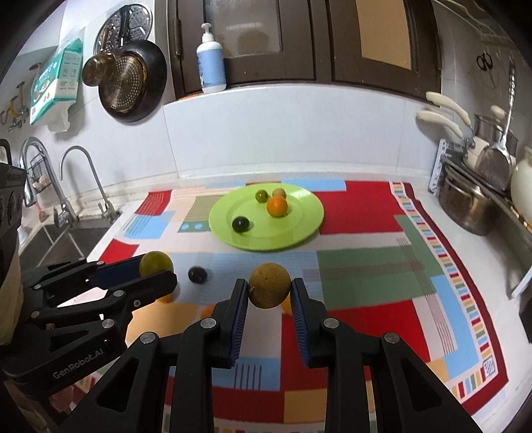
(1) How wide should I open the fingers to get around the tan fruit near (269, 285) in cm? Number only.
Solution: 2.4
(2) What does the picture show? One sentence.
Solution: A black gripper holds a brownish round fruit over a kitchen counter covered with a colourful patchwork cloth, with more fruit on and around a plate.
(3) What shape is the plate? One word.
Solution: Round
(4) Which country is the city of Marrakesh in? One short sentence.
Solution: Marrakesh is in Morocco.
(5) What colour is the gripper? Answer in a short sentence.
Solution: The gripper is black.
